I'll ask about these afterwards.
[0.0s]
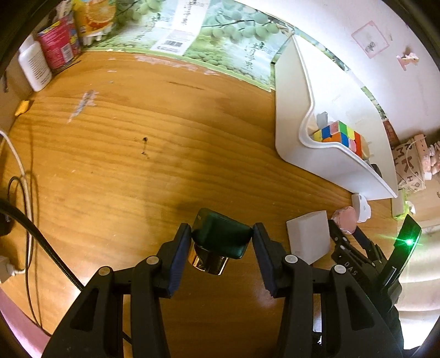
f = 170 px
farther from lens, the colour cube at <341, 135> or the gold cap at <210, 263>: The colour cube
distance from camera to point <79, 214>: 0.12m
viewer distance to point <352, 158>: 0.14m
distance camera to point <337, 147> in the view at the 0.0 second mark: 0.14m
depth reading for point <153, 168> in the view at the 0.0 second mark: 0.16m
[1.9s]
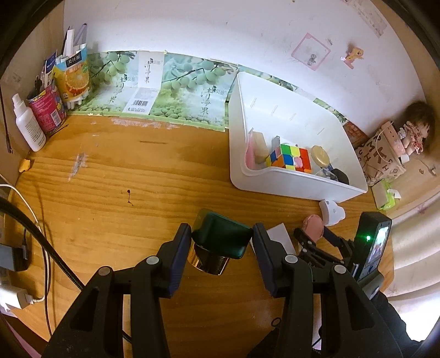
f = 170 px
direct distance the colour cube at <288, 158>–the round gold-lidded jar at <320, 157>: 0.13m
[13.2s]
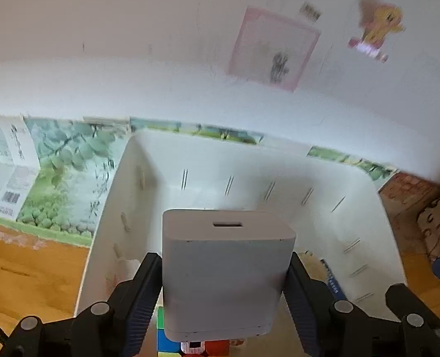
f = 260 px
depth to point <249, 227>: 0.10m
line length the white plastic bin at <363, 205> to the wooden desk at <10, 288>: 0.45m
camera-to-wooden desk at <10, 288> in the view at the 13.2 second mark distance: 0.20m
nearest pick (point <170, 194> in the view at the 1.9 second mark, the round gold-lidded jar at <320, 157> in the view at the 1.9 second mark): Point <170, 194> in the view at the 1.9 second mark
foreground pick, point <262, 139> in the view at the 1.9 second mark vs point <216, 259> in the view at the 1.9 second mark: Point <216, 259> in the view at the 1.9 second mark
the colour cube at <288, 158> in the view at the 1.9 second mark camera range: 0.23m
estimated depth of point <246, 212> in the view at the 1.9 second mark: 0.26m
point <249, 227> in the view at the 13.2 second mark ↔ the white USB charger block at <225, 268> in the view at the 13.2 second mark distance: 0.02m
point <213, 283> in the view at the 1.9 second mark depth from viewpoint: 0.20m
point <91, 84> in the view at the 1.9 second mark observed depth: 0.25m
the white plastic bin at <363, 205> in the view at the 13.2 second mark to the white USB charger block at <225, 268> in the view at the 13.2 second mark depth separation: 0.21m
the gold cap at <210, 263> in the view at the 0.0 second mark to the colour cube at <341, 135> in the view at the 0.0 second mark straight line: 0.20m
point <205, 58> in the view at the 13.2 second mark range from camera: 0.22m
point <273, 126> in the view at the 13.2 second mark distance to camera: 0.28m
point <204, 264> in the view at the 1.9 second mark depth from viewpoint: 0.10m
